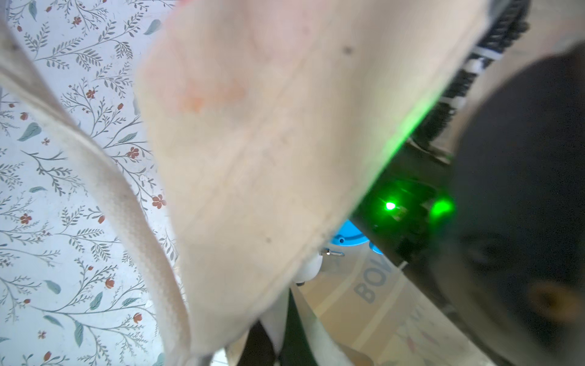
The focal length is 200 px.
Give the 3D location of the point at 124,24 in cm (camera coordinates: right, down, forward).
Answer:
(-23.6, -22.6, 31.5)

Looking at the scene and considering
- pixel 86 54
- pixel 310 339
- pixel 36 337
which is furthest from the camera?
pixel 86 54

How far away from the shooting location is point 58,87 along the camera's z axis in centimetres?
30.3

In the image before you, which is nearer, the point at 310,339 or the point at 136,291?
the point at 310,339

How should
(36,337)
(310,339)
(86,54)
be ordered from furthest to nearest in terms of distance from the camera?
(86,54), (36,337), (310,339)

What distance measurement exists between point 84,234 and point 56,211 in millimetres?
51

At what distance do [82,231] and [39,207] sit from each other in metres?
0.070

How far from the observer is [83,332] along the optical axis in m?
0.266

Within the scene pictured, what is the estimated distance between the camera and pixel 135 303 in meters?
0.270

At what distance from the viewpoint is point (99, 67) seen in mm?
307

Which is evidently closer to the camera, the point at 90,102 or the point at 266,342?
the point at 266,342

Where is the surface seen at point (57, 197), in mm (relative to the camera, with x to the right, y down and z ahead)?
(-308, 22, 285)

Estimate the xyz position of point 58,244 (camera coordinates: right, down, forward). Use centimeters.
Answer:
(-29.9, 8.0, 27.8)

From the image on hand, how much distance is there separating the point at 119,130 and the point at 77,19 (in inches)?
7.41

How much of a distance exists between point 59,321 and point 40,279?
5.8 cm

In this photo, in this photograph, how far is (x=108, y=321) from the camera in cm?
26.7

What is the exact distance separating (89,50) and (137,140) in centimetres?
15.8

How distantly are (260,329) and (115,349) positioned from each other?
32.7cm

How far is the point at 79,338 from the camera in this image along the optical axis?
0.869ft

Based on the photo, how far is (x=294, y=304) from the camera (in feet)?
0.211

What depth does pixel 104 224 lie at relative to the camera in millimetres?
281

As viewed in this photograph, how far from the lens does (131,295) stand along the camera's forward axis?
0.889 feet
